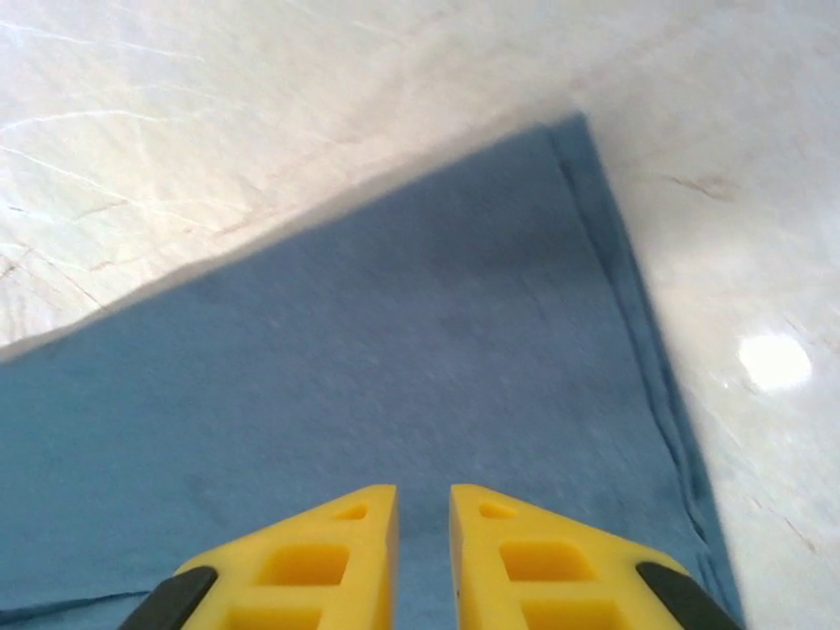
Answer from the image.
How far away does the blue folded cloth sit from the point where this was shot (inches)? about 5.5 in
